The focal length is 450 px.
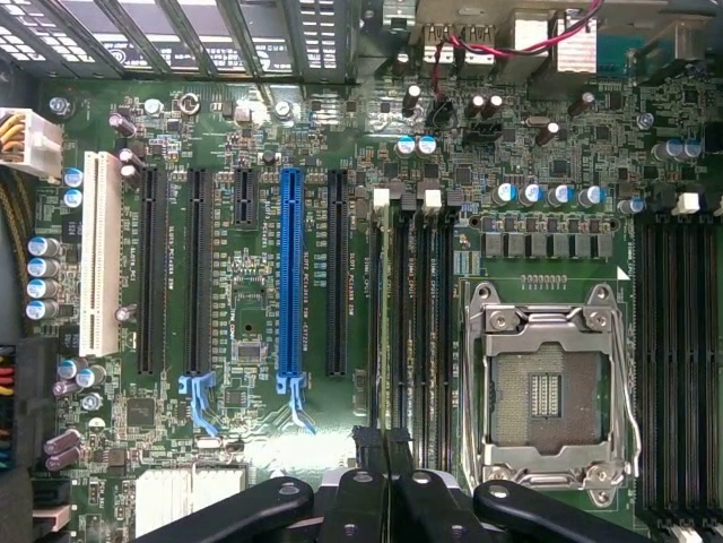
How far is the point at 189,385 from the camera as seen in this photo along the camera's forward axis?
0.19 m

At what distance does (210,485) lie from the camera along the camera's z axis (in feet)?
0.62

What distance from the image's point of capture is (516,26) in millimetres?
180

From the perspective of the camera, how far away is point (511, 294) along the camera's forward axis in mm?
205

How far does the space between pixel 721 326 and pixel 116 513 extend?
28.9 cm

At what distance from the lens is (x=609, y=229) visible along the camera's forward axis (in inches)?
8.16

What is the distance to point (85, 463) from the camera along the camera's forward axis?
0.639 ft

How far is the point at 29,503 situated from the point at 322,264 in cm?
14.8

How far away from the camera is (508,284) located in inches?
8.06

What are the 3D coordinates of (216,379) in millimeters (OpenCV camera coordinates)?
(-65, 46, 198)

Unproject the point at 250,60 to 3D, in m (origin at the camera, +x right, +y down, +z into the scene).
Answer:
(-0.046, -0.091, 0.185)

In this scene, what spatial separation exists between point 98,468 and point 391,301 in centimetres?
15.0

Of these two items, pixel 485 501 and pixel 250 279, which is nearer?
pixel 485 501

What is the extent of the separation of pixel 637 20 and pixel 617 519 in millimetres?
221

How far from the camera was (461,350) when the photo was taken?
202 mm

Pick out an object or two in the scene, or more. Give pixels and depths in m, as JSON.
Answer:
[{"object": "empty socket", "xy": [554, 390], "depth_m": 0.202}]

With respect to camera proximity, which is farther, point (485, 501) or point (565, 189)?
point (565, 189)

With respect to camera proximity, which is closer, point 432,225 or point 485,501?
point 485,501
